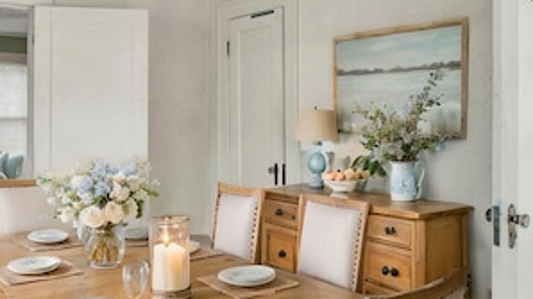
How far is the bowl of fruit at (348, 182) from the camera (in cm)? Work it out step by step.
Edges: (322, 182), (368, 177)
Actual size ≈ 26.6 cm
Size in the image = √((368 - 322)² + (182 - 177)²) = 46 px
Focal length ≈ 580 px
Distance = focal length · actual size / size in the image = 580 · 26.6 / 46 = 335.4 cm
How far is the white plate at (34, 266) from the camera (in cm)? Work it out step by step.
Edges: (6, 267), (62, 264)
Actual size ≈ 20.4 cm
Size in the image = √((62 - 6)² + (267 - 264)²) = 56 px
Distance = focal length · actual size / size in the image = 580 · 20.4 / 56 = 211.3 cm
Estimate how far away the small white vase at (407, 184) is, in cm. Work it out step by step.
Edges: (407, 161), (407, 202)
Actual size ≈ 21.2 cm
Size in the image = 202 - 161 = 41 px
Distance = focal length · actual size / size in the image = 580 · 21.2 / 41 = 299.9 cm
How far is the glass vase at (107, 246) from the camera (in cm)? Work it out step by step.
Edges: (104, 227), (104, 268)
Actual size ≈ 15.9 cm
Size in the image = 268 - 227 = 41 px
Distance = focal length · actual size / size in the image = 580 · 15.9 / 41 = 224.9 cm
